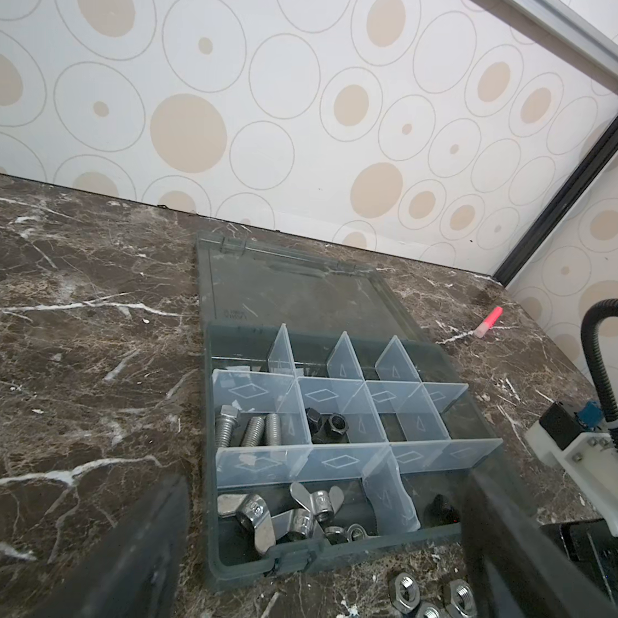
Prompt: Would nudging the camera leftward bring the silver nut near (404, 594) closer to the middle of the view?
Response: no

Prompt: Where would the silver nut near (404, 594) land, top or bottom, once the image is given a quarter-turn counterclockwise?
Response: top

